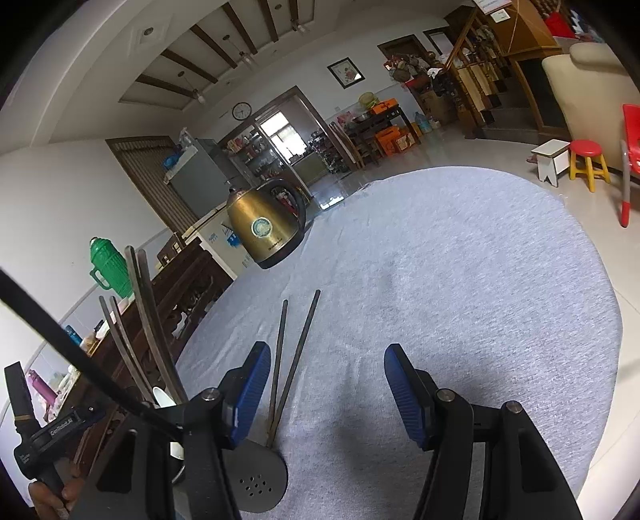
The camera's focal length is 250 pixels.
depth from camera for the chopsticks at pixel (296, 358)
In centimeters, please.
Approximately 29.4 centimeters.
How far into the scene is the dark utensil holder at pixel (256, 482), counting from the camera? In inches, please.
Around 5.6 inches.
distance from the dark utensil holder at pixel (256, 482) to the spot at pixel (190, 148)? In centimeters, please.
They're about 317.0 centimeters apart.
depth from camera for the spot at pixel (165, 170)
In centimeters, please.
Looks like 253.1 centimeters.
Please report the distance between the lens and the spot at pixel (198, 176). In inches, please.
Looks like 97.6 inches.
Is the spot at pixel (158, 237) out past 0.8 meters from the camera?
Yes.
